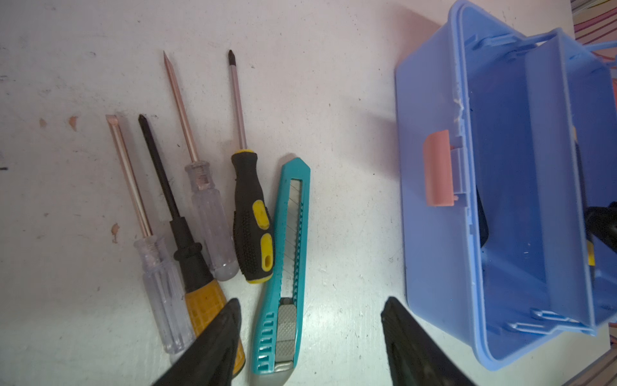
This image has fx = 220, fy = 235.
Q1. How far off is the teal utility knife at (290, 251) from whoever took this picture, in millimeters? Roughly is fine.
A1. around 165 millimetres

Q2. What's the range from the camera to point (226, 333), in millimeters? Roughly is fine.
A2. around 78 millimetres

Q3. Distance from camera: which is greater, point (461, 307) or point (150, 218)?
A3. point (461, 307)

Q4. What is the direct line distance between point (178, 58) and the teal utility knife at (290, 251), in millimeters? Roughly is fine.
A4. around 152 millimetres

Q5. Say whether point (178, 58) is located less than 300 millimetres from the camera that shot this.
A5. yes

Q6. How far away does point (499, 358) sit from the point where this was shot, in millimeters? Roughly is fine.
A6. around 156 millimetres

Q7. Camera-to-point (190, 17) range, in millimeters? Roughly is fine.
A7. around 155 millimetres

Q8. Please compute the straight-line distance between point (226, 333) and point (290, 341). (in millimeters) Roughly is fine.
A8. around 91 millimetres

